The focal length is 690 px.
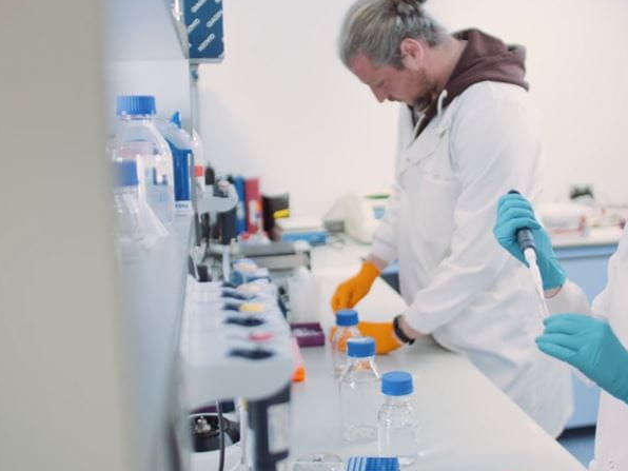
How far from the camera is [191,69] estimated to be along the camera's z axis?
212cm

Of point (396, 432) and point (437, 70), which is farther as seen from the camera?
point (437, 70)

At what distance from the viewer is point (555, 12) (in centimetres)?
365

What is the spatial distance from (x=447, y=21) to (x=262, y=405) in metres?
2.96

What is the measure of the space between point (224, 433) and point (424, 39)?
1.28 metres

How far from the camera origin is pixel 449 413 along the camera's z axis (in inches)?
58.5

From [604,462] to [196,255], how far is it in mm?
917

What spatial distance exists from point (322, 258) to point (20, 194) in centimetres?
271

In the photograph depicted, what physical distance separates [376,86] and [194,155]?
72 cm

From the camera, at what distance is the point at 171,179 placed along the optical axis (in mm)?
1268

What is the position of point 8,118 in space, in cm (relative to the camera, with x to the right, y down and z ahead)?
(-17, -6, 39)

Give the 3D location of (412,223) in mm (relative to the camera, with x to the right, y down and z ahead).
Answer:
(304, -36, 2115)

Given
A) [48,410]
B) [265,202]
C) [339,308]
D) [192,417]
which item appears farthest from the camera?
[265,202]

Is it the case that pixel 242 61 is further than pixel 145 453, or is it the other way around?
pixel 242 61

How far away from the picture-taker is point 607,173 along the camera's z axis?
383cm

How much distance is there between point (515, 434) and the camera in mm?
1369

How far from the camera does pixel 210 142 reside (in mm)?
3531

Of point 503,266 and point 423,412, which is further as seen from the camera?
point 503,266

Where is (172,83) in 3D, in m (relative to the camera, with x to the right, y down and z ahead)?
(-0.39, -0.42, 1.93)

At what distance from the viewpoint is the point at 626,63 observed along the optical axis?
3752 millimetres

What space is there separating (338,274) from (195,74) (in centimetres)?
95

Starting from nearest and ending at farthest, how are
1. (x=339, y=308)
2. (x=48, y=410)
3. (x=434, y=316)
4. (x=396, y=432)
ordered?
(x=48, y=410) < (x=396, y=432) < (x=434, y=316) < (x=339, y=308)

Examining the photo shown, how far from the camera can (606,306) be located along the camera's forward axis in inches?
55.7
